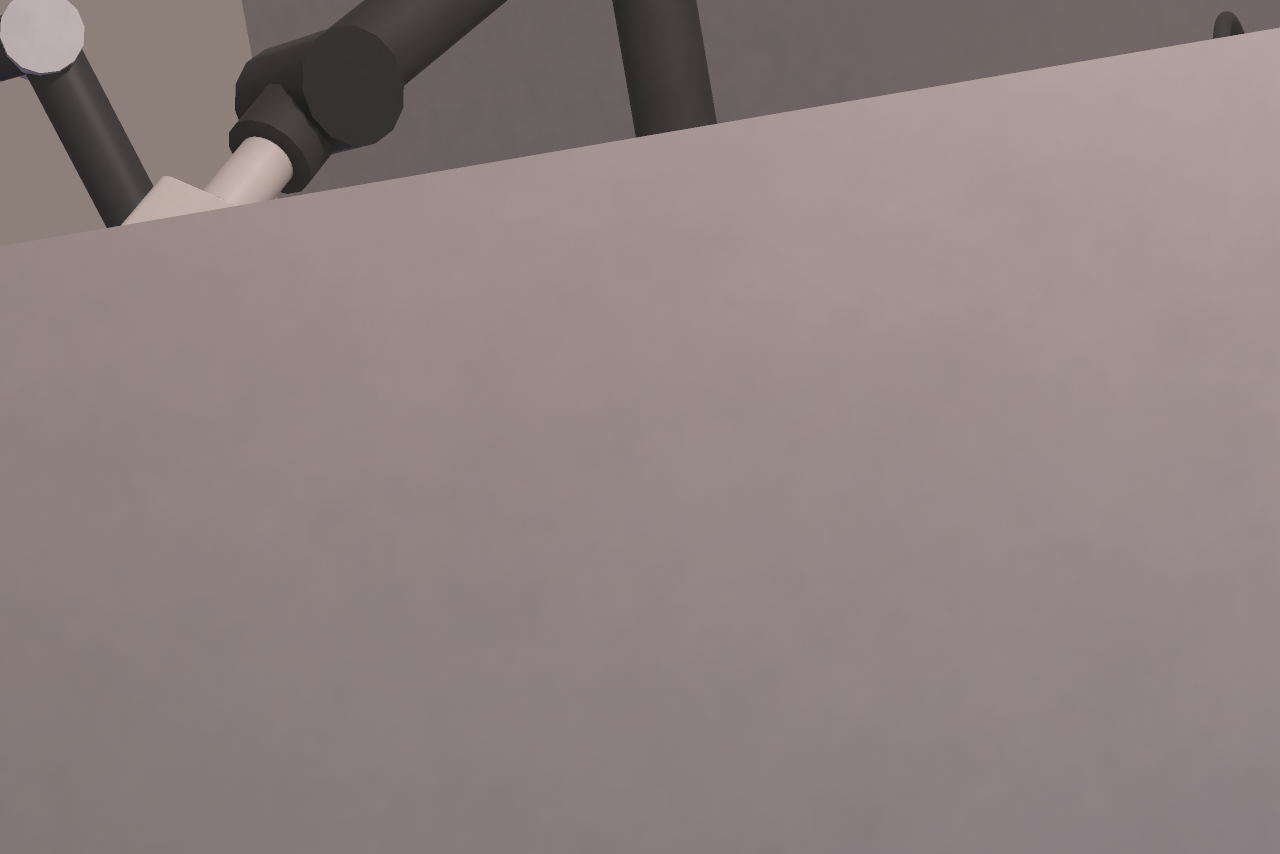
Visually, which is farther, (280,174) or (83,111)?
(83,111)

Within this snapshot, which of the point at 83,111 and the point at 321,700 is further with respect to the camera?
the point at 83,111

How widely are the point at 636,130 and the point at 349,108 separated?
0.277m

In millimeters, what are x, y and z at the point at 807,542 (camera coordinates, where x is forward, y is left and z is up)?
(955, -74, -51)

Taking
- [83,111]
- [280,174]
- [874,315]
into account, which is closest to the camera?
[874,315]

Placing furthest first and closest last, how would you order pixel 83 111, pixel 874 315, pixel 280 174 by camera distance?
pixel 83 111 > pixel 280 174 > pixel 874 315

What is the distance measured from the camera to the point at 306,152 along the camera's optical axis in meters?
1.473

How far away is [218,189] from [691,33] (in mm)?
418

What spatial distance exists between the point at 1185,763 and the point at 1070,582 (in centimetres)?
9.7

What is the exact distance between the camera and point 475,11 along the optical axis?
5.150 feet

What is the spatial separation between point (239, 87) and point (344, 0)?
5.164 metres

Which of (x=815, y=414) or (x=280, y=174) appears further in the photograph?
(x=280, y=174)

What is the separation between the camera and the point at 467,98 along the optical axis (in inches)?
247.85

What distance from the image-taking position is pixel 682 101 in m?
1.658

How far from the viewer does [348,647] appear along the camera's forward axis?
0.967 meters

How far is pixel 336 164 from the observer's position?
21.993ft

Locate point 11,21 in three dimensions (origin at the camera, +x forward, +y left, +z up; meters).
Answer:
(1.554, 0.455, 0.294)

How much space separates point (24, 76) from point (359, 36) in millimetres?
285

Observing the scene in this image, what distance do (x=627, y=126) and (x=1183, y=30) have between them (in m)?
1.663

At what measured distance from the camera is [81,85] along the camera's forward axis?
1581mm

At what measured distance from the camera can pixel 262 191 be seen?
4.772 feet

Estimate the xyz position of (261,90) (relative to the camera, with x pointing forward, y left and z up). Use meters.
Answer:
(1.510, 0.266, 0.237)

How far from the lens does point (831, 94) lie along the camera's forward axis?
5480 millimetres
